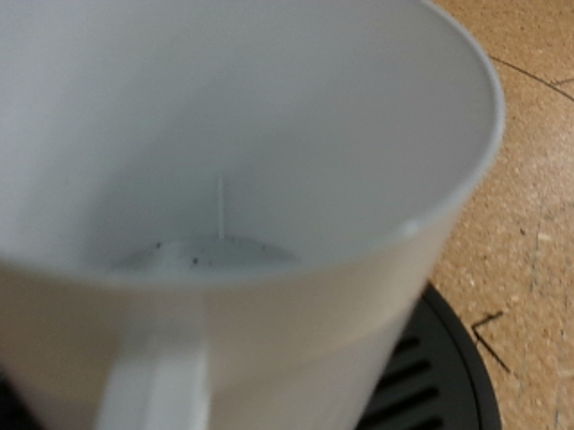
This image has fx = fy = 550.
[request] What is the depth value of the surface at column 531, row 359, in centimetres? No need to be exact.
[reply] 17 centimetres
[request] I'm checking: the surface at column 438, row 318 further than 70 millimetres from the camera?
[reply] yes
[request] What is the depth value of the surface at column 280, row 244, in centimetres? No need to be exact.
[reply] 13 centimetres
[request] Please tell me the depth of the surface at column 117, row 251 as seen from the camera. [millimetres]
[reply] 126 millimetres
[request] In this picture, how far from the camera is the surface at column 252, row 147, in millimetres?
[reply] 117 millimetres
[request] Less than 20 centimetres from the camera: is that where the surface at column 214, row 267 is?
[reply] yes
